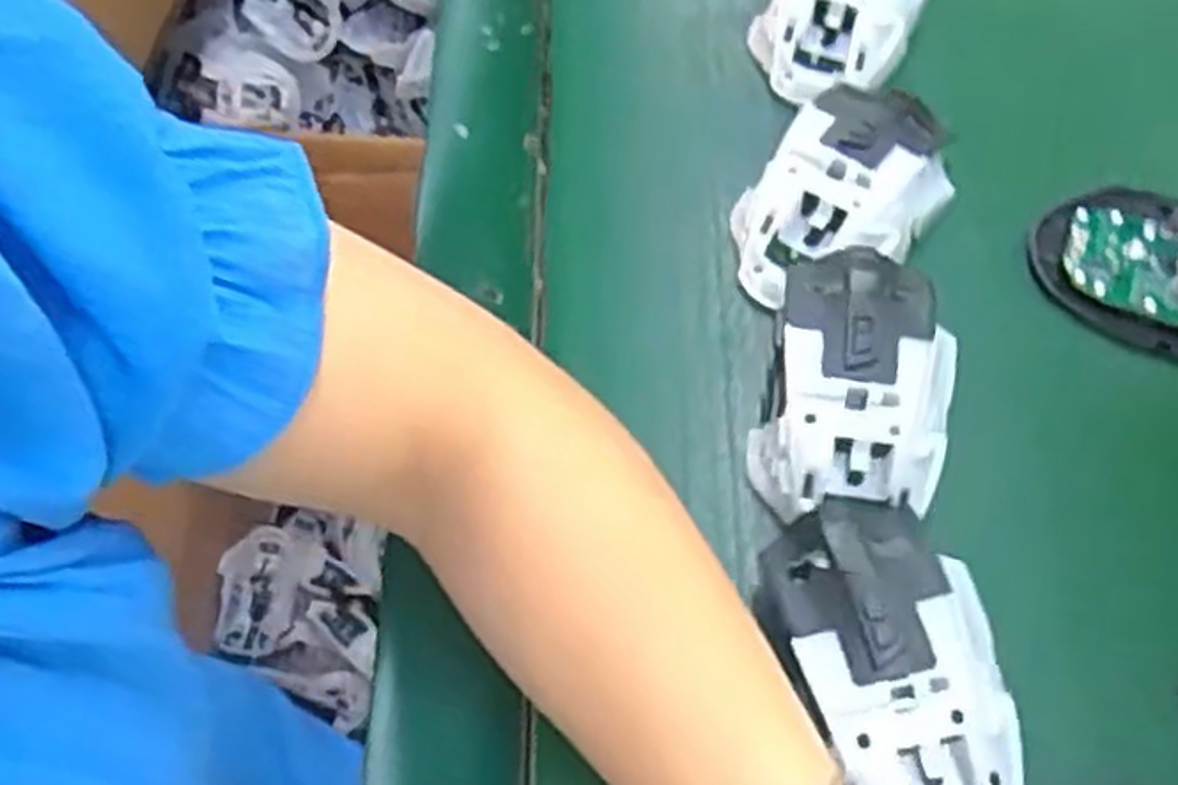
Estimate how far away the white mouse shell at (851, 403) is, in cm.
41.4
